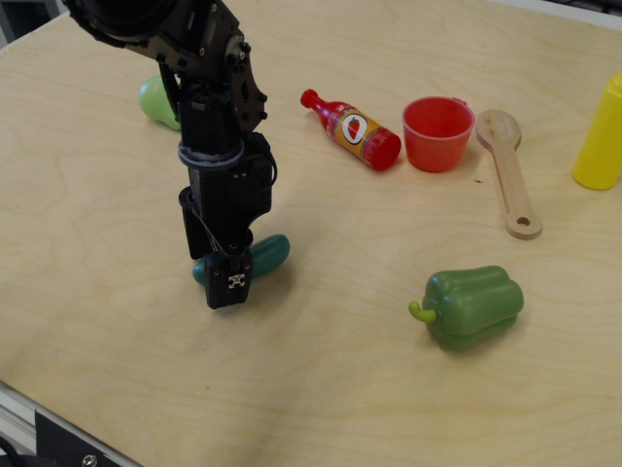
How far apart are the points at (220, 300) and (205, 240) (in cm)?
5.9
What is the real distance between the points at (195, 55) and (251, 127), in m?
0.073
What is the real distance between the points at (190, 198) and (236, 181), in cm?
6.5
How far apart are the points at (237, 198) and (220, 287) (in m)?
0.063
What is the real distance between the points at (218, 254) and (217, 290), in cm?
2.6
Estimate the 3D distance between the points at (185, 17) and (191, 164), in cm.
9.6
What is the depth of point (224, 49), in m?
0.308
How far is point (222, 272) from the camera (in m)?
0.375
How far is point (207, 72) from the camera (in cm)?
29.9
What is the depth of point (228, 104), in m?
0.335
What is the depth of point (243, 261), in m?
0.376
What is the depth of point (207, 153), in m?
0.351
